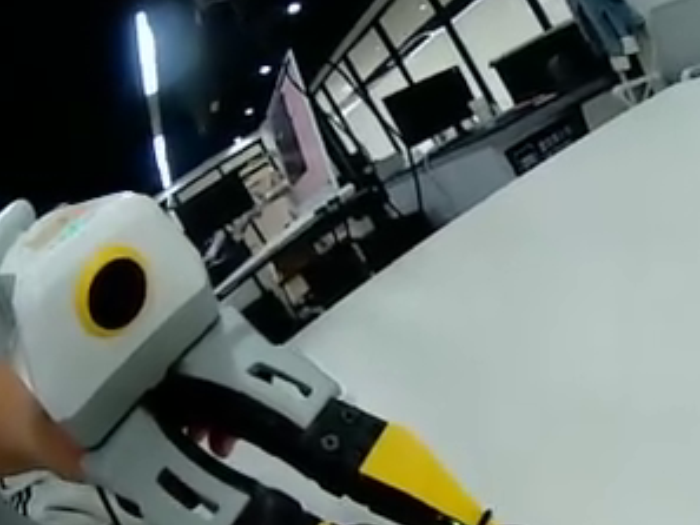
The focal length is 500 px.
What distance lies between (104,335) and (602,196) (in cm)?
45.2

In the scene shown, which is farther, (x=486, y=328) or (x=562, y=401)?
(x=486, y=328)

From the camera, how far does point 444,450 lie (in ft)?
0.746

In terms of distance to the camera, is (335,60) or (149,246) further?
(335,60)

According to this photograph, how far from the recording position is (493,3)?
3.333 m

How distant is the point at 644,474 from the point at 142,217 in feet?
0.622

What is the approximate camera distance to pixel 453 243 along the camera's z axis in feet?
1.994

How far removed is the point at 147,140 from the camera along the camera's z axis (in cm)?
418.4

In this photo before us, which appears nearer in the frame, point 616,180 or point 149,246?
point 149,246

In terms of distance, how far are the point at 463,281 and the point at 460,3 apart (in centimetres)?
383.5

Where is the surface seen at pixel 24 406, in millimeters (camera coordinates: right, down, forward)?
(-141, 52, 174)

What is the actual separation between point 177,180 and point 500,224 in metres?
4.700

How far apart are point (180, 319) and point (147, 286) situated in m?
0.019

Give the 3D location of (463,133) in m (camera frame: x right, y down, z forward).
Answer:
(0.553, -0.675, 2.462)

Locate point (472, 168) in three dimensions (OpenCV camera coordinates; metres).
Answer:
(0.533, -0.432, 2.174)

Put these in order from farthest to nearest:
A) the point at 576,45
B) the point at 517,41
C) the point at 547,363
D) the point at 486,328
1. the point at 517,41
2. the point at 576,45
3. the point at 486,328
4. the point at 547,363

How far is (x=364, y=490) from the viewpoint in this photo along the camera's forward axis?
145 millimetres

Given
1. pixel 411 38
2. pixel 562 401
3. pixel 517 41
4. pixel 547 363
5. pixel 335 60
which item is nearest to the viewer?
pixel 562 401

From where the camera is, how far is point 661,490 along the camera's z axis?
4.96 inches

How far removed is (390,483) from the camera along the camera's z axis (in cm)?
14.1

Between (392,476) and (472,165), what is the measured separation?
7.061 ft

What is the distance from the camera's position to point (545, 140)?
204.8 cm

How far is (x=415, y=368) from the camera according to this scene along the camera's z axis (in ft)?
1.104
